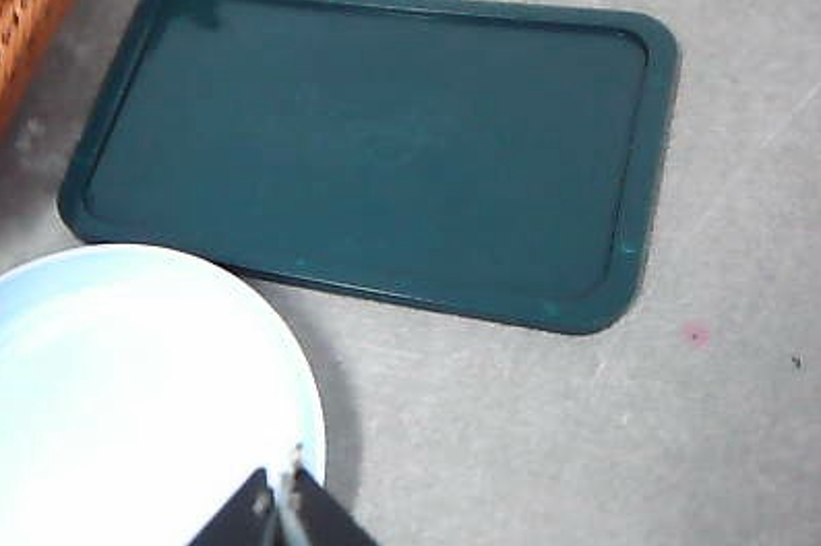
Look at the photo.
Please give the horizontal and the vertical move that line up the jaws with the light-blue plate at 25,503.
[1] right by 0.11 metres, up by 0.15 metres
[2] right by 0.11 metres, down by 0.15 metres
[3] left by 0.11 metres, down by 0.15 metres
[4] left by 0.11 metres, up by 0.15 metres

[3] left by 0.11 metres, down by 0.15 metres

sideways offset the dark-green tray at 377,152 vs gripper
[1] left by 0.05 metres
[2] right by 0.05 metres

[2] right by 0.05 metres

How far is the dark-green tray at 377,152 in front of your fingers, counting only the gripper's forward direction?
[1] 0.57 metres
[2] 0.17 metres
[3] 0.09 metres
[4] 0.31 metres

[4] 0.31 metres

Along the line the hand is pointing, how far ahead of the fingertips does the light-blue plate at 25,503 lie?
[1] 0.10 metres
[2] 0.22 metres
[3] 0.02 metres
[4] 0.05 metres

[2] 0.22 metres

